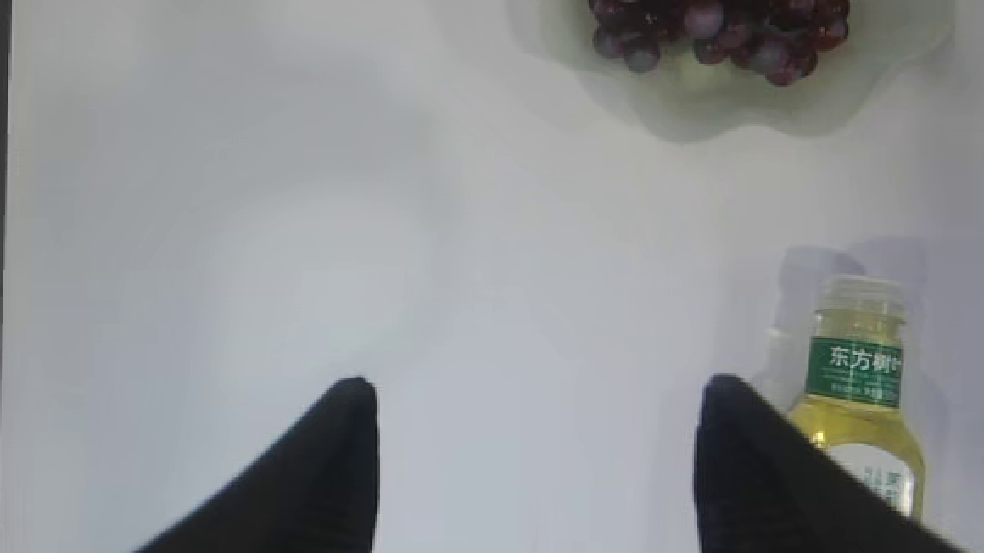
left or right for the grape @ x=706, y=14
right
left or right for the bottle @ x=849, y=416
right
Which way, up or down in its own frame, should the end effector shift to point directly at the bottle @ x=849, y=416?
down
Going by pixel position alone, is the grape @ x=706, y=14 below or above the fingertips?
above
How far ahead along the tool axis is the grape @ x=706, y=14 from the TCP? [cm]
28.7
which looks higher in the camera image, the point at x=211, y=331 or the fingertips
the point at x=211, y=331
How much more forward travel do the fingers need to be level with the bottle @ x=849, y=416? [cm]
21.7
